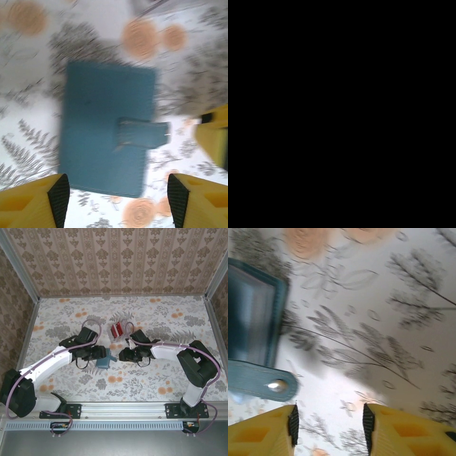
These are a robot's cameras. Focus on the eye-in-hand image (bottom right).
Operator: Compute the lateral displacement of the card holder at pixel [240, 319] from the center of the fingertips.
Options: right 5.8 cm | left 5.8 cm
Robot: left 5.8 cm
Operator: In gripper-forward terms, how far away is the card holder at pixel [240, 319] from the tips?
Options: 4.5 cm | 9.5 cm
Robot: 4.5 cm
